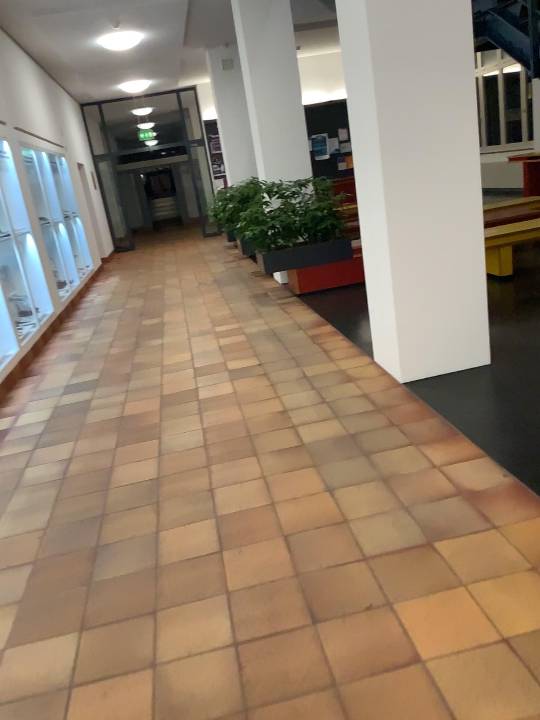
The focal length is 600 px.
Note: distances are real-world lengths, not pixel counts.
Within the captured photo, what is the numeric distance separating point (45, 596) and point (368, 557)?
3.97ft

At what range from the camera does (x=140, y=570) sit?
227cm

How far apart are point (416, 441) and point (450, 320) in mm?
1054

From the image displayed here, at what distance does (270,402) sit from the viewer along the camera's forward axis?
145 inches

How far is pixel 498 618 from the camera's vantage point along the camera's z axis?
1.76 metres

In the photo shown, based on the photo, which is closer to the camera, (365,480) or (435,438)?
(365,480)

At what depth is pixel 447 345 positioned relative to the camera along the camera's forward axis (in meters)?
3.69

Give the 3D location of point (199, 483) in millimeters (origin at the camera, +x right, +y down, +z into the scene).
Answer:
(-328, 626, 2836)

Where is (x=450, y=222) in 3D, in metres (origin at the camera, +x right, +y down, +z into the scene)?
(1.06, -0.76, 3.48)

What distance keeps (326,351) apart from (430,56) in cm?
206

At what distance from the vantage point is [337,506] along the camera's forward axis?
248 centimetres

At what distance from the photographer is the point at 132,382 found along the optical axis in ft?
14.6

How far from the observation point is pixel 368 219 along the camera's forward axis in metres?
3.69

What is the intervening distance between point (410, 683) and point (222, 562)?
0.85m

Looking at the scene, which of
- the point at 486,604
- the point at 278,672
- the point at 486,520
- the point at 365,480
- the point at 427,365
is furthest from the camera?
the point at 427,365

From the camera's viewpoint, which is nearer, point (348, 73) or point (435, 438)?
point (435, 438)

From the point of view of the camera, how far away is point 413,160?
3.33 meters

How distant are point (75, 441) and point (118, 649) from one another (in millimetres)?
1859

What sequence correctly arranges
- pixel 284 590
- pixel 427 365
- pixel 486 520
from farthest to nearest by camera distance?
pixel 427 365, pixel 486 520, pixel 284 590

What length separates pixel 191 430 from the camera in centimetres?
347

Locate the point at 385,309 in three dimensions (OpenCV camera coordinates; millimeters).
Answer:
(705, -258, 3604)

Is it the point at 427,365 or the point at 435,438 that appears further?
the point at 427,365

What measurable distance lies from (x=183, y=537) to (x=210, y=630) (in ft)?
1.85
